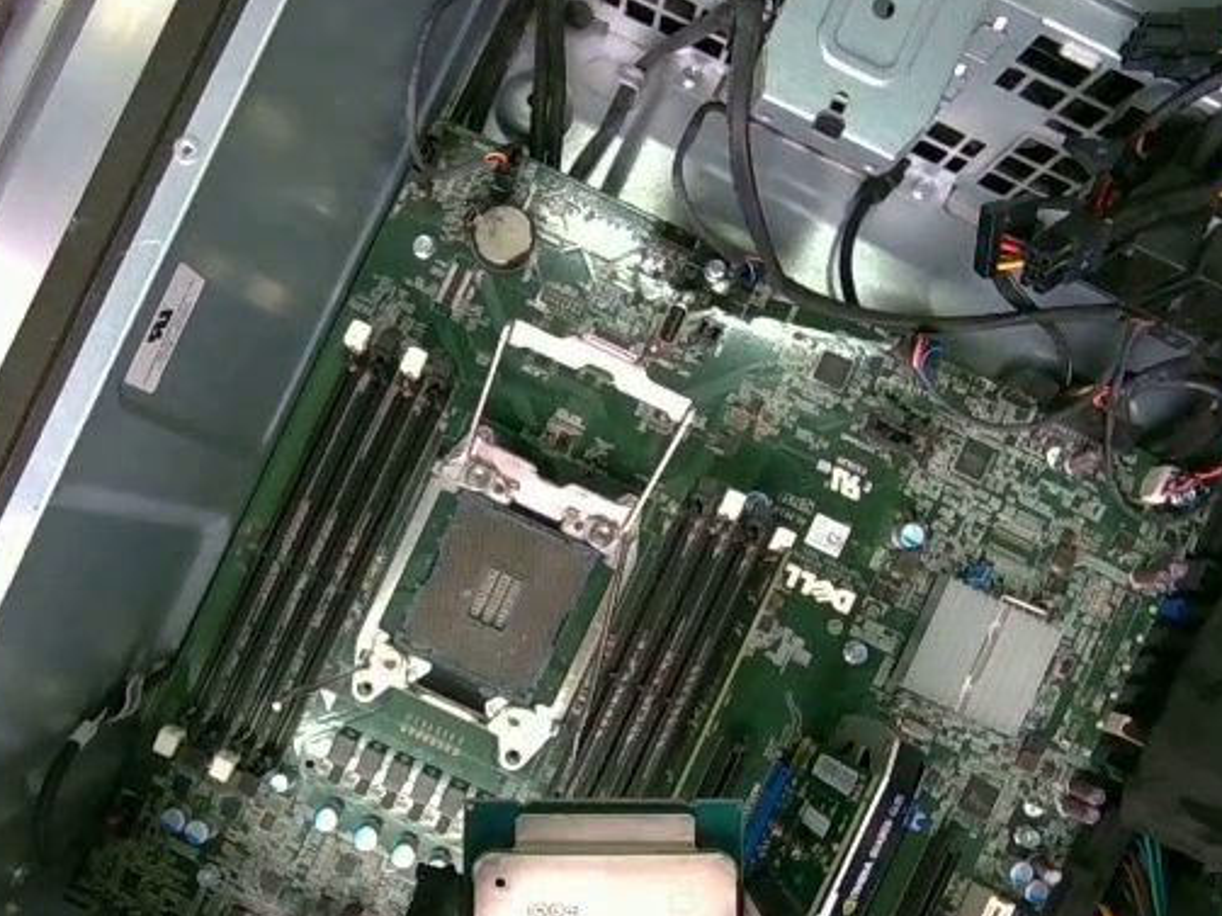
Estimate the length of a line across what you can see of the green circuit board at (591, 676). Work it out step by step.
Actual span ≈ 29.2 cm
Edge pixels: (246, 514), (1006, 872)
Apparent span = √((1006 − 246)² + (872 − 514)²) = 840 px
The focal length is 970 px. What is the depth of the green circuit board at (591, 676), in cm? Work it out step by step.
Distance from the camera = focal length × actual span / apparent span = 970 × 29.2 / 840 = 33.7 cm
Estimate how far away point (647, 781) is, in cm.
33.0
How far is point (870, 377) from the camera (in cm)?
33.4
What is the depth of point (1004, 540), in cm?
33.5
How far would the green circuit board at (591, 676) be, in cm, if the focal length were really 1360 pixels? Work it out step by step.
Distance from the camera = focal length × actual span / apparent span = 1360 × 29.2 / 840 = 47.3 cm
